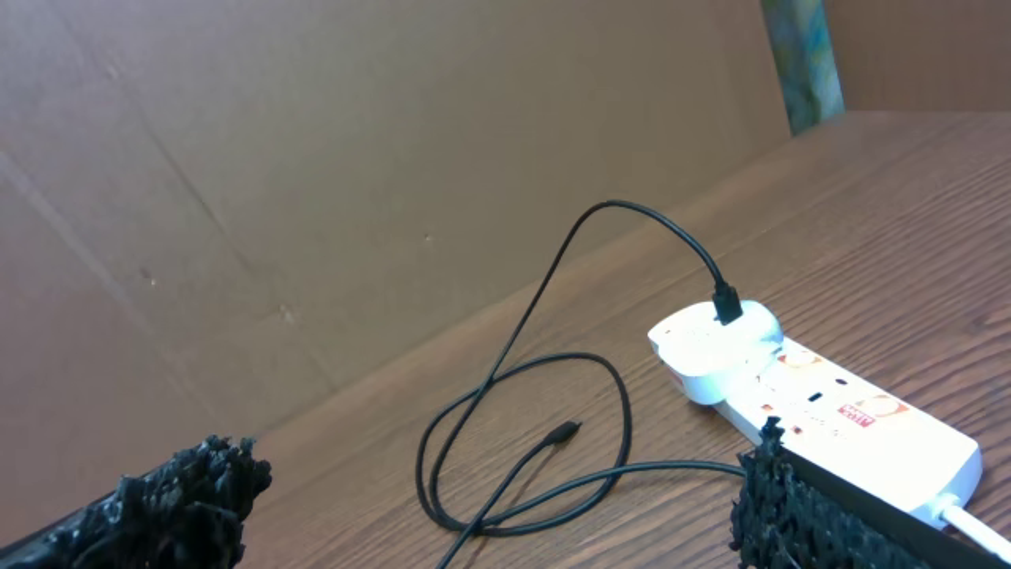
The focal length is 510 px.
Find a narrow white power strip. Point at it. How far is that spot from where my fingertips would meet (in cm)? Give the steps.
Where the fingertips would meet: pixel (499, 470), depth ≈ 9.5 cm
Narrow white power strip: pixel (746, 370), depth ≈ 30.0 cm
Ahead = object depth − fingertip depth = 30.0 − 9.5 = 20.5 cm
Right of the fingertips ≈ 14.4 cm
Down from the fingertips ≈ 1.7 cm
Straight-line distance = √(ahead² + right² + down²) = √(20.5² + 14.4² + 1.7²) = 25.1 cm
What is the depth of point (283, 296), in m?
0.600
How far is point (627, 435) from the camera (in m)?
0.349
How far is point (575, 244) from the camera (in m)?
0.637
